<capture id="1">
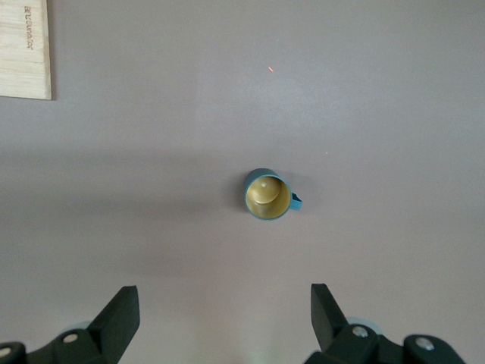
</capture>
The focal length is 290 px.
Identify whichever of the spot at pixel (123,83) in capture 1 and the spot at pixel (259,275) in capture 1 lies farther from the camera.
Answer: The spot at pixel (259,275) in capture 1.
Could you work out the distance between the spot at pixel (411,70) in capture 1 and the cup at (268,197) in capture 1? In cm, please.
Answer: 36.4 cm.
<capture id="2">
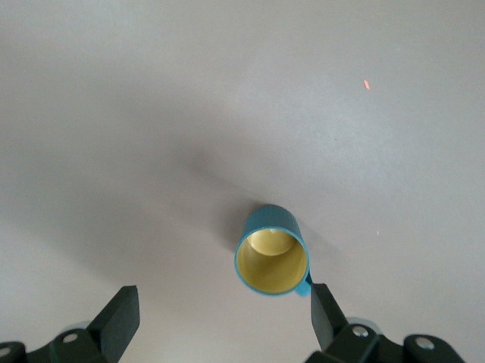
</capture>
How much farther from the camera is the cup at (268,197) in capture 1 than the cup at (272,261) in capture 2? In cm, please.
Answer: 20.2 cm.
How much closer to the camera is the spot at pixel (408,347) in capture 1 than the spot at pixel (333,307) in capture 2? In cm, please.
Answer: 2.7 cm.
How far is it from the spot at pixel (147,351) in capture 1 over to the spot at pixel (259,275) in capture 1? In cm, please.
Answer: 31.7 cm.
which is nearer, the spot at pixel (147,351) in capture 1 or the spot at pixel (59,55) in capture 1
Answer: The spot at pixel (59,55) in capture 1.
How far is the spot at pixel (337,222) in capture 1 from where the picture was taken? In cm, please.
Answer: 61.3 cm.
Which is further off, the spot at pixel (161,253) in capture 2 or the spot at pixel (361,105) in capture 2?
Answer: The spot at pixel (161,253) in capture 2.
